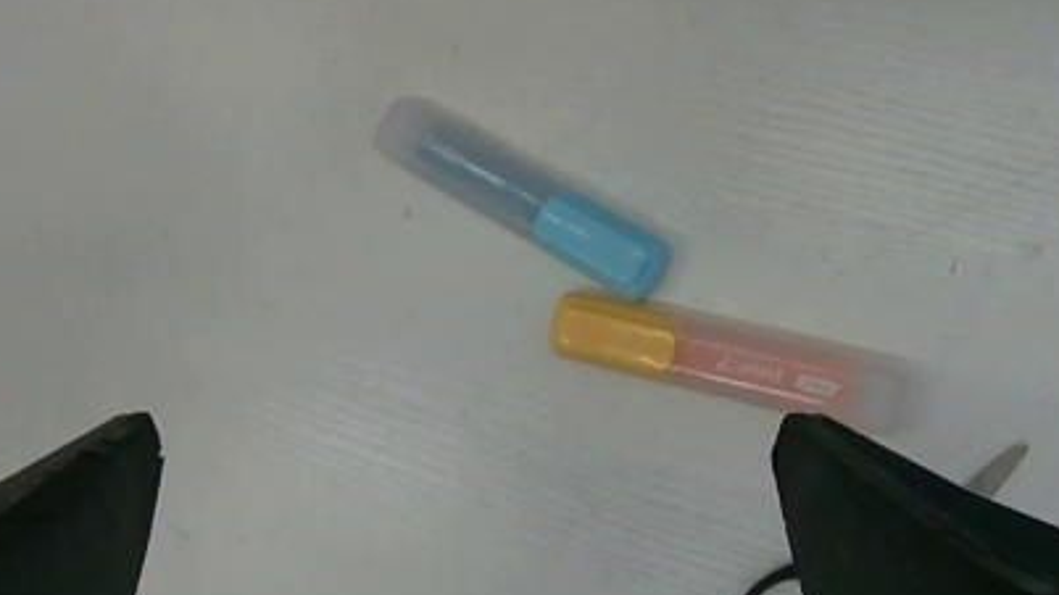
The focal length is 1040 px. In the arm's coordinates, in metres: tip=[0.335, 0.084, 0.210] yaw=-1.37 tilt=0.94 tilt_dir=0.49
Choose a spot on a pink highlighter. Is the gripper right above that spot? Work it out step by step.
Pink highlighter: at (741, 362)
Where the gripper would land: (700, 377)
Gap right in the picture: about 0.013 m
Gap up in the picture: about 0.005 m
Picture right, in the arm's axes = (cos(yaw), sin(yaw)) = (cos(-1.37), sin(-1.37)) = (0.199, -0.980)
Picture up, in the arm's axes = (-sin(yaw), cos(yaw)) = (0.980, 0.199)
Move = gap right * picture right + gap up * picture up = 0.013 * (0.199, -0.980) + 0.005 * (0.980, 0.199) = (0.007, -0.012) m
New position = tip + move = (0.335, 0.084) + (0.007, -0.012) = (0.342, 0.072) m
Length of the move = sqrt(0.007^2 + (-0.012)^2) = 0.014 m
Lined up (within 0.02 m)? 0.014 < 0.02, so yes
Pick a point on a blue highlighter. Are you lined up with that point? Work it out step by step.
Blue highlighter: at (438, 146)
Where the gripper would land: (700, 377)
Gap right in the picture: about -0.097 m
Gap up in the picture: about 0.086 m
Picture right, in the arm's axes = (cos(yaw), sin(yaw)) = (cos(-1.37), sin(-1.37)) = (0.199, -0.980)
Picture up, in the arm's axes = (-sin(yaw), cos(yaw)) = (0.980, 0.199)
Move = gap right * picture right + gap up * picture up = -0.097 * (0.199, -0.980) + 0.086 * (0.980, 0.199) = (0.065, 0.112) m
New position = tip + move = (0.335, 0.084) + (0.065, 0.112) = (0.400, 0.196) m
Length of the move = sqrt(0.065^2 + 0.112^2) = 0.129 m
Lined up (within 0.02 m)? 0.129 >= 0.02, so no
